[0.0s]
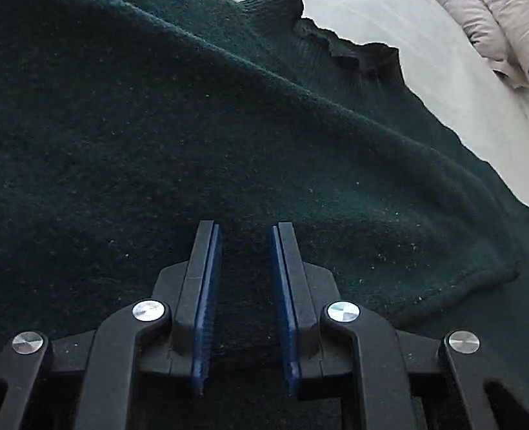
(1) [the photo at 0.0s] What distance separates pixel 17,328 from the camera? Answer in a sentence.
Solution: That's 8.4 centimetres.
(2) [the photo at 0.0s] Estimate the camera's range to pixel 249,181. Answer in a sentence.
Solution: I'd estimate 15.0 centimetres.
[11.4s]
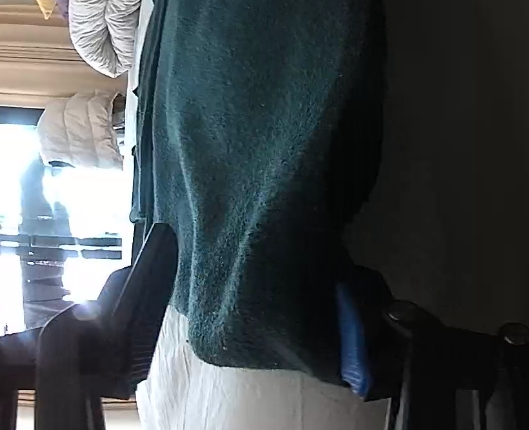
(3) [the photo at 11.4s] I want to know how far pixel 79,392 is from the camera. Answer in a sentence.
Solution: I'd estimate 5.7 centimetres.
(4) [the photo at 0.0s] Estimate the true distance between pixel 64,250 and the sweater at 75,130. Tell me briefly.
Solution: Looks like 4.2 centimetres.
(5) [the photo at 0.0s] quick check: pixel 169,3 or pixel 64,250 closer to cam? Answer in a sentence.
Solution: Pixel 64,250 is nearer.
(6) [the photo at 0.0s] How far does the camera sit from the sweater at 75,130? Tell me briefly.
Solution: Somewhere near 11.6 centimetres.
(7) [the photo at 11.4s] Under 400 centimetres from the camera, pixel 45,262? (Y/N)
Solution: Y.
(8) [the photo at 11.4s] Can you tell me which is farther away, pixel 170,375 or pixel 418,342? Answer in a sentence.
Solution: I'd go with pixel 170,375.
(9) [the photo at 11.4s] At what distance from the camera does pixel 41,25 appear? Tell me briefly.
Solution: Roughly 237.1 centimetres.
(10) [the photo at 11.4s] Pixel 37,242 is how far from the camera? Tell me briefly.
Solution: About 253.7 centimetres from the camera.
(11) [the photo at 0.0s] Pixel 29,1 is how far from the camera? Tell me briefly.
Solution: Roughly 10.9 centimetres.
